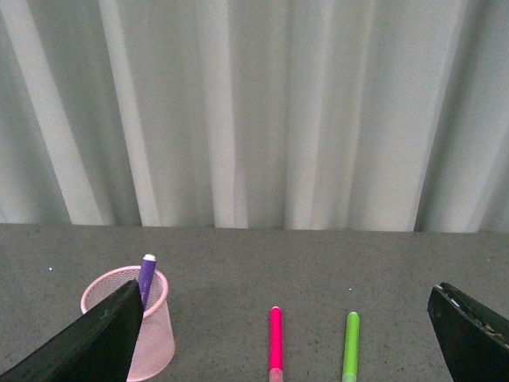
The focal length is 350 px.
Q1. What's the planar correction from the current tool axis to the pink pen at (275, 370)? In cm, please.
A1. right: 1.8 centimeters, down: 27.4 centimeters

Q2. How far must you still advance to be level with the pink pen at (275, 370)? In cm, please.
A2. 17.3 centimeters

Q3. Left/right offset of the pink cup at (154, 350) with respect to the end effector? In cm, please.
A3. left: 11.2 centimeters

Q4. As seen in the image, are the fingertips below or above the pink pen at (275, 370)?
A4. above

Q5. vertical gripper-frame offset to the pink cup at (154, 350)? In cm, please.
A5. down: 24.3 centimeters

